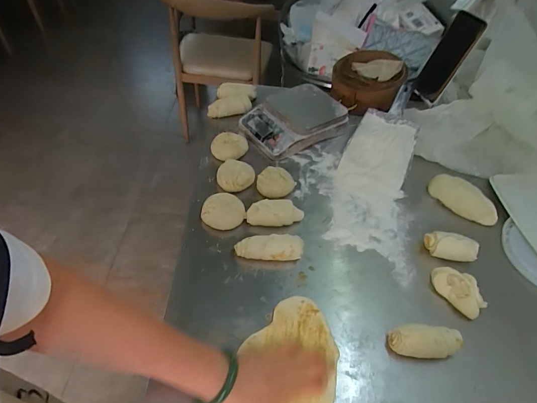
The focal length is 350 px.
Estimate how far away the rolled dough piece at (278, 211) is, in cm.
62.3
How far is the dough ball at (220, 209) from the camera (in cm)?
62.2
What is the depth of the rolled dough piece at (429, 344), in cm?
49.2
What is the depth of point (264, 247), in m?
0.560
